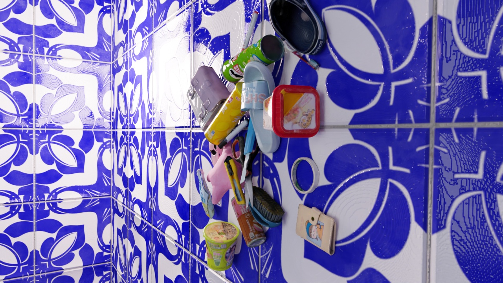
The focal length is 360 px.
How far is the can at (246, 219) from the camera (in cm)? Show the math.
Opposite edges: (234, 197), (253, 247)
True size across the line of sight ≈ 15.1 cm
Size in the image = √((253 − 234)² + (247 − 197)²) = 53 px
Distance = focal length × true size ÷ size in the image = 360 × 15.1 ÷ 53 = 102.6 cm
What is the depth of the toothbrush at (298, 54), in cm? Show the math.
Opposite edges: (281, 39), (319, 66)
True size across the line of sight ≈ 11.4 cm
Size in the image = √((319 − 281)² + (66 − 39)²) = 47 px
Distance = focal length × true size ÷ size in the image = 360 × 11.4 ÷ 47 = 87.3 cm
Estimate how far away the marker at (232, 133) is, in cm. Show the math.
Opposite edges: (218, 147), (248, 120)
True size across the line of sight ≈ 12.1 cm
Size in the image = √((248 − 218)² + (147 − 120)²) = 40 px
Distance = focal length × true size ÷ size in the image = 360 × 12.1 ÷ 40 = 108.9 cm
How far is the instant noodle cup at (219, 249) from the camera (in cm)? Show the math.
Opposite edges: (221, 221), (221, 271)
True size across the line of sight ≈ 15.6 cm
Size in the image = 271 − 221 = 50 px
Distance = focal length × true size ÷ size in the image = 360 × 15.6 ÷ 50 = 112.3 cm
